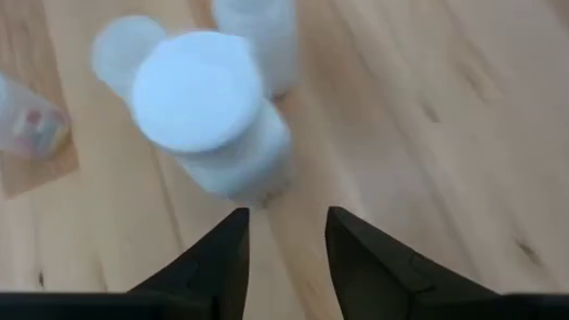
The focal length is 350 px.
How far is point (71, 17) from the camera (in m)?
0.216
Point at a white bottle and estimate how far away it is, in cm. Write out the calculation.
Location: (204, 112)
Endpoints: (160, 147), (267, 98)
Apparent size = √((267 − 160)² + (147 − 98)²) = 118 px
True size ≈ 3.3 cm
Distance = focal length × true size ÷ apparent size = 350 × 3.3 ÷ 118 = 9.8 cm
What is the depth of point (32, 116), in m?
0.170
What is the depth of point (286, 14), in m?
0.132
